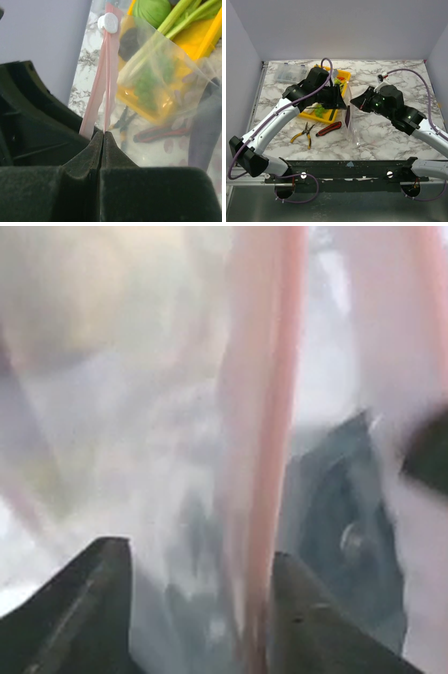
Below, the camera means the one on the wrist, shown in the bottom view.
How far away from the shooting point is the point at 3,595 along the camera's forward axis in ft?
1.349

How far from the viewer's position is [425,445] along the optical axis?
0.129 meters

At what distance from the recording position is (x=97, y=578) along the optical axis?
12.1 centimetres

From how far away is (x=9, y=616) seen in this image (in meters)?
0.106

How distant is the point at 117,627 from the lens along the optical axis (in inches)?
4.88

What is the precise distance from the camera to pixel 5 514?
0.404m

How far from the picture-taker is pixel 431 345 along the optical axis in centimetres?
12.6
